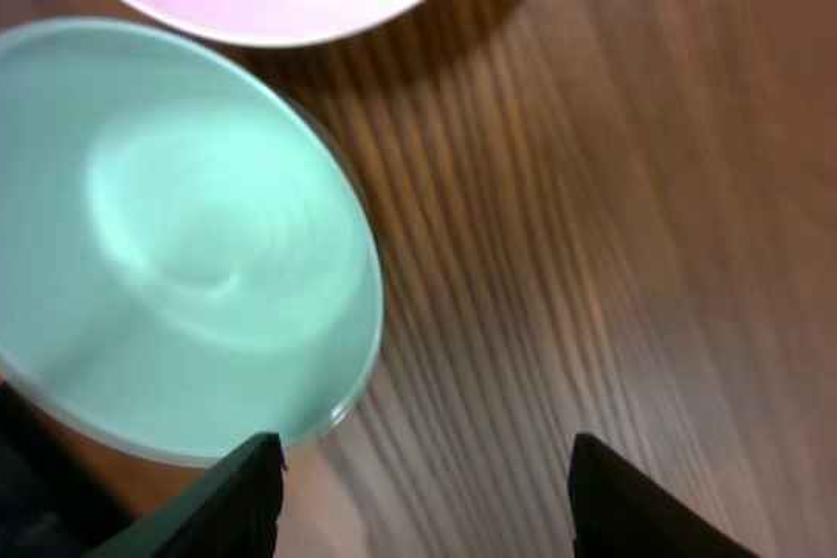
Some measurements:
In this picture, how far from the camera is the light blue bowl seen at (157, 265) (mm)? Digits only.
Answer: 178
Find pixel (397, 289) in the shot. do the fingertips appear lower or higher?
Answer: lower
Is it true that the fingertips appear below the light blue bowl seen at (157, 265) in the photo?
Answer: yes
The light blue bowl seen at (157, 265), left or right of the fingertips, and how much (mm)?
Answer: 96 to the left
